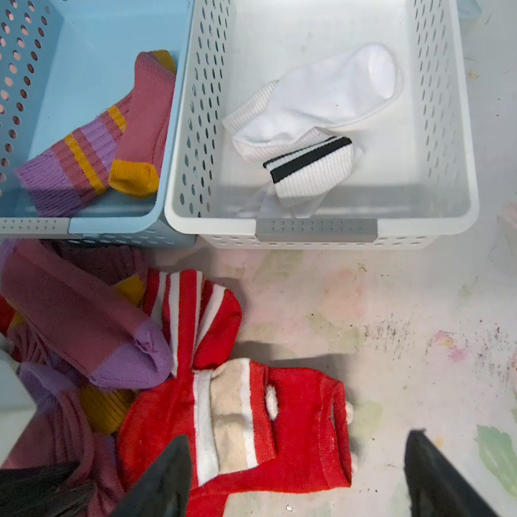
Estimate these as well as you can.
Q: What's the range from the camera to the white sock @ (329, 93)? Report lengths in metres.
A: Looks like 0.328 metres.
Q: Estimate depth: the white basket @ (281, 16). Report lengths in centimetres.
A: I'd say 36.4 centimetres.
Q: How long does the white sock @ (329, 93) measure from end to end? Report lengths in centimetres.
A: Looks like 18.2 centimetres.
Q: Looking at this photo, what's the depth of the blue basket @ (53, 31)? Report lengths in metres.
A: About 0.372 metres.
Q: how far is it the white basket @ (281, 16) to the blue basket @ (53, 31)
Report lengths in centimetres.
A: The distance is about 26.3 centimetres.
